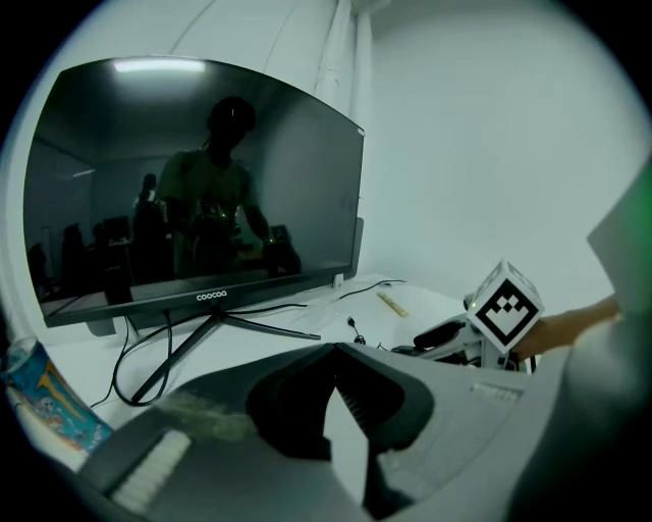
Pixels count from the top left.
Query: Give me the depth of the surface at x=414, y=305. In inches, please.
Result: Roughly 17.9 in.
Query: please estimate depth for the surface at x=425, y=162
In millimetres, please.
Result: Roughly 547 mm.
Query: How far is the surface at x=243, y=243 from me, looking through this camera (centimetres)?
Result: Roughly 20.7 cm.
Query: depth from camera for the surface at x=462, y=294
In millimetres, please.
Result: Roughly 517 mm.
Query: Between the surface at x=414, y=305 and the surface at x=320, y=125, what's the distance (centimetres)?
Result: Roughly 54.1 cm.
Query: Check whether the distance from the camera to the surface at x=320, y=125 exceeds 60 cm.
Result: No.
